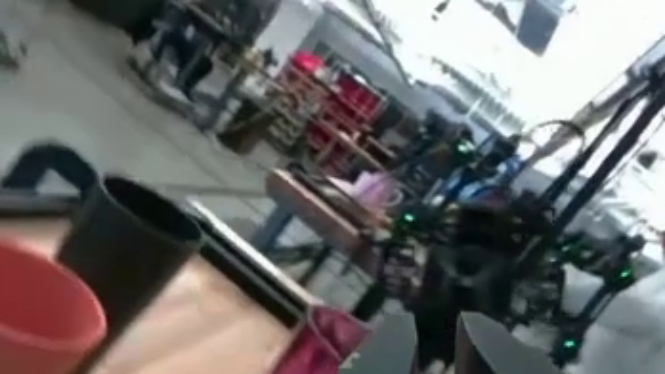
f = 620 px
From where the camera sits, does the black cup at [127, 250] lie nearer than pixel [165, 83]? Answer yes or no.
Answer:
Yes
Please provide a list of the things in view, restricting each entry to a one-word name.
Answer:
Cup, mug, table, gripper, floor, cables
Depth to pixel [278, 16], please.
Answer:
~536 cm
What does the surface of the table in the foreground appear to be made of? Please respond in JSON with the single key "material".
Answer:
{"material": "wood"}
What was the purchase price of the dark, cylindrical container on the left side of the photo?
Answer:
The purchase price of that container cannot be determined from the photo.
